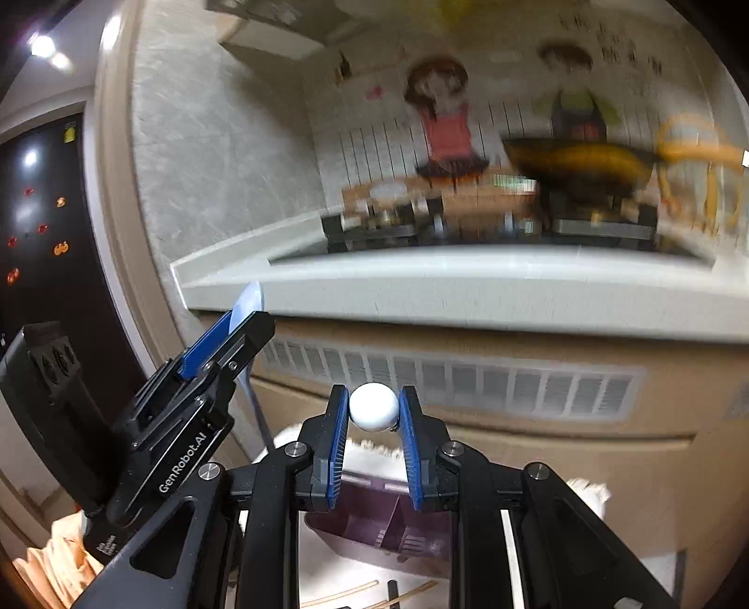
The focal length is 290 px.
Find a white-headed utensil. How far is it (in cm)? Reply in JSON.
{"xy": [373, 406], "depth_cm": 10.8}
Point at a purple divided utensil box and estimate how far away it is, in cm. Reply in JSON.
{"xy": [374, 520], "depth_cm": 33.8}
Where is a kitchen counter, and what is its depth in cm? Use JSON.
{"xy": [468, 291], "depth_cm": 24.6}
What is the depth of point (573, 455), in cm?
28.4
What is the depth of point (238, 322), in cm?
18.4
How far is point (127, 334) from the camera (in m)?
1.29
